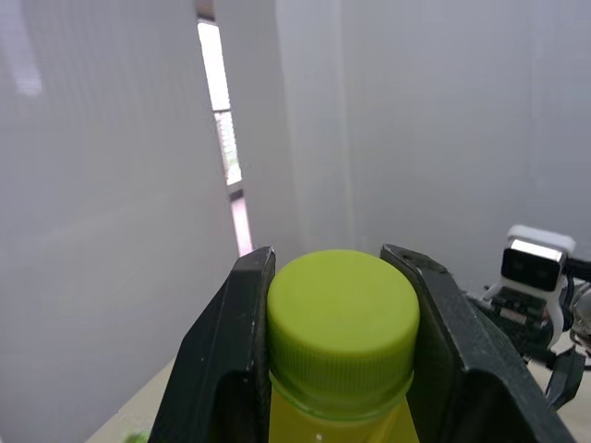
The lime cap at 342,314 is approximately 3 centimetres in width.
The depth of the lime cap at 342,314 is 7 centimetres.
